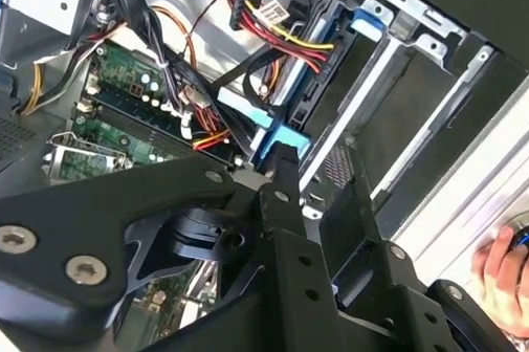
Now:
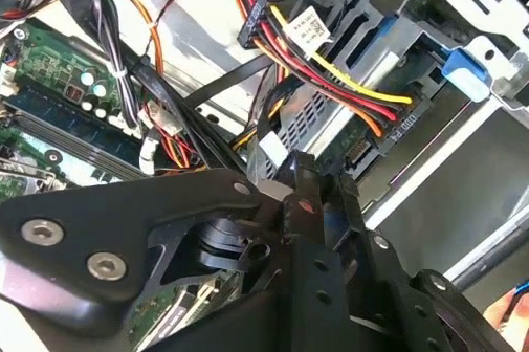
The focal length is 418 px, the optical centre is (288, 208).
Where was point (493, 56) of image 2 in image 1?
[381, 10]
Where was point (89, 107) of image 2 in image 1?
[147, 99]
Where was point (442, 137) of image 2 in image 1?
[366, 72]
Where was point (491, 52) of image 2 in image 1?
[379, 8]
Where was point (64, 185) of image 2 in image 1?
[131, 163]
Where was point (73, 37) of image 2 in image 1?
[135, 50]
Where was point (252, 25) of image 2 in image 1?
[235, 14]
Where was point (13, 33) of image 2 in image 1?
[96, 50]
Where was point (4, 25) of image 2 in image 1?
[90, 45]
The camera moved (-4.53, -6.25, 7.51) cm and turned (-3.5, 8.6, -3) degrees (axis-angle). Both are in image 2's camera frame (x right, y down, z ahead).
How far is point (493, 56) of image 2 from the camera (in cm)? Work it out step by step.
In image 1: (381, 10)
Lens distortion: small
Corrected for the turn = (381, 10) rotated by (3.5, -8.6, 3) degrees = (330, -13)
Shift in x = 330 - 493 = -163 px
Pixels from centre = 330 - 288 = 42 px
Depth = (focal length * move right - pixels from centre * move ahead) / shift = (418 * (-4.53) - 42 * 7.51) / (-163) = (-1893.54 - 315.42) / (-163) = -2208.96 / (-163) = 13.6 cm
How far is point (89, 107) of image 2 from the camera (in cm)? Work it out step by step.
In image 1: (147, 99)
Lens distortion: small
Corrected for the turn = (147, 99) rotated by (3.5, -8.6, 3) degrees = (77, 53)
Shift in y = 53 - 107 = -54 px
Pixels from centre = 53 - 208 = -155 px
Depth = (focal length * move down - pixels from centre * move ahead) / shift = (418 * (-6.25) - (-155) * 7.51) / (-54) = (-2612.5 - (-1164.05)) / (-54) = -1448.45 / (-54) = 26.8 cm
